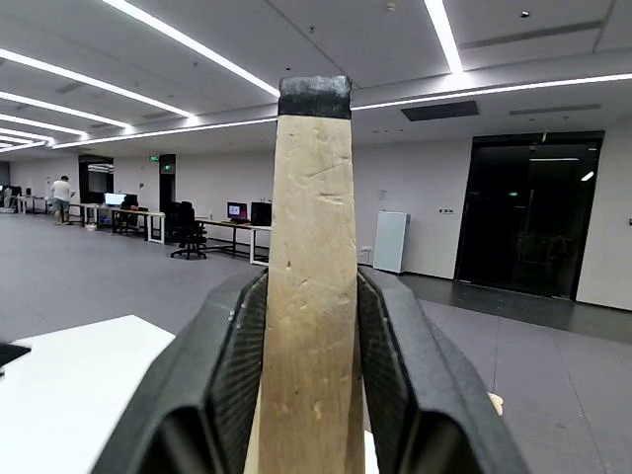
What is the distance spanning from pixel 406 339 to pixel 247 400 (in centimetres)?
4.0

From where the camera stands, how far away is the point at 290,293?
0.089 metres

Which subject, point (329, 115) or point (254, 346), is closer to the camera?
point (254, 346)

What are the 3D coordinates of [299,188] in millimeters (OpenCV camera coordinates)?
(-5, -21, 96)

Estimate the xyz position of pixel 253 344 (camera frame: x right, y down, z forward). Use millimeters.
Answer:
(-16, 23, 76)

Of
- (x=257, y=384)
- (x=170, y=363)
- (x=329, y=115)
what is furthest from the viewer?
(x=329, y=115)

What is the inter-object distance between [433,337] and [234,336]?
0.042 m

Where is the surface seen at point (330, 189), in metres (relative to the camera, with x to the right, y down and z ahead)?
(0.005, -0.021, 0.095)

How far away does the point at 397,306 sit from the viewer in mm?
71

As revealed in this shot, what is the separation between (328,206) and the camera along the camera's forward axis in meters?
0.094

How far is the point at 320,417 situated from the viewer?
0.269ft

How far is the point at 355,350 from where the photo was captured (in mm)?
86

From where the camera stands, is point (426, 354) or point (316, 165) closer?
point (426, 354)

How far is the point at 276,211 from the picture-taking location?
0.311ft

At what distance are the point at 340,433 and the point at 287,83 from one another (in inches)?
4.43

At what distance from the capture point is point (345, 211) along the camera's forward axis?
93 mm

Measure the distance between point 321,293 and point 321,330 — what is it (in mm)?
10

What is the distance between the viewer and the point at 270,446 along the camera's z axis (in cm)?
8.1

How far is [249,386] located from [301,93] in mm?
94

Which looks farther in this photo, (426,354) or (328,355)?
(328,355)

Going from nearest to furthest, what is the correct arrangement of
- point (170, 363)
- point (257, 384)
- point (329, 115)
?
point (170, 363) → point (257, 384) → point (329, 115)

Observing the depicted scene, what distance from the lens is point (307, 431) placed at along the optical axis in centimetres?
8.2

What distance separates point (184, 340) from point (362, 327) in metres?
0.046
